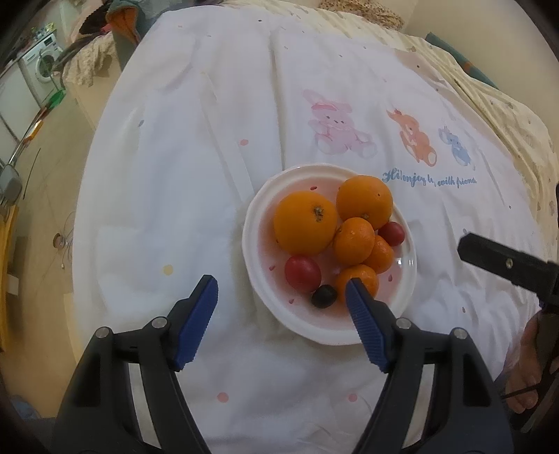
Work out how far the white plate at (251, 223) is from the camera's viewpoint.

Maybe 7.8 in.

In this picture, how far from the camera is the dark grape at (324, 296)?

Approximately 7.2 in.

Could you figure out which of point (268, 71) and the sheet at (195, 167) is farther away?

Farther: point (268, 71)

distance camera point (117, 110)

Depth: 8.1 in.

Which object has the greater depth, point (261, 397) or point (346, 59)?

Looks like point (346, 59).

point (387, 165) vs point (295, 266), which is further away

Farther: point (387, 165)

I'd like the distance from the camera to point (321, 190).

The camera is 9.6 in from point (321, 190).

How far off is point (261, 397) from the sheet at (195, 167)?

About 9.5 in.

